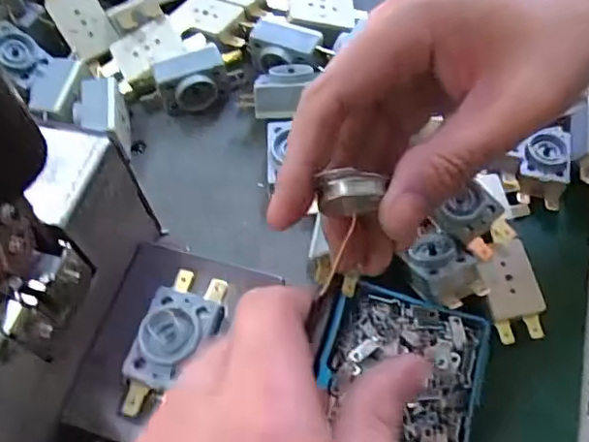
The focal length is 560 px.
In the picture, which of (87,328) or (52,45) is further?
(52,45)

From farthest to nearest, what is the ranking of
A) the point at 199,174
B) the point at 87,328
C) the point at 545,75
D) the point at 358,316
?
the point at 199,174 → the point at 358,316 → the point at 87,328 → the point at 545,75

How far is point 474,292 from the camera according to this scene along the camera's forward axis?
26.8cm

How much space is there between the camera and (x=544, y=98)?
0.580ft

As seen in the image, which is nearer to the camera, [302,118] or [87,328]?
[302,118]

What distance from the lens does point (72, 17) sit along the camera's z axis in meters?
0.319

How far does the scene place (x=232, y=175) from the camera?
0.298 metres

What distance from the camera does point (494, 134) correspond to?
0.579 ft

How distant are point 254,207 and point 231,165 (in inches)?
1.21

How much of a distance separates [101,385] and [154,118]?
15.6cm

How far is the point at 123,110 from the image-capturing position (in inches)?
12.00

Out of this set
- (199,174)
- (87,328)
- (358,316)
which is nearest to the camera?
(87,328)

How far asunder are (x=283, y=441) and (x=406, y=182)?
0.307 feet

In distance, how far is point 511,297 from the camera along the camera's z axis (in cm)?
27.2

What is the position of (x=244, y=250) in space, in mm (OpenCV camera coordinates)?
(-24, 14, 276)

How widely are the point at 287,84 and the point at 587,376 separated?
0.205 m

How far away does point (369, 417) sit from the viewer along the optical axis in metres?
0.153

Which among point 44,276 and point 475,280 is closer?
point 44,276

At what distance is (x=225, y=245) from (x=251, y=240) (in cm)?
1.3

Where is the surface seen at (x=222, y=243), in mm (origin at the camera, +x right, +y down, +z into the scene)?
(-36, 11, 279)

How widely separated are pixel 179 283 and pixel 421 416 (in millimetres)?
120

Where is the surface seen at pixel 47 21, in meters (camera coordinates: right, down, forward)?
(-0.140, -0.113, 0.320)

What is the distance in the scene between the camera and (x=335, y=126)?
6.99 inches
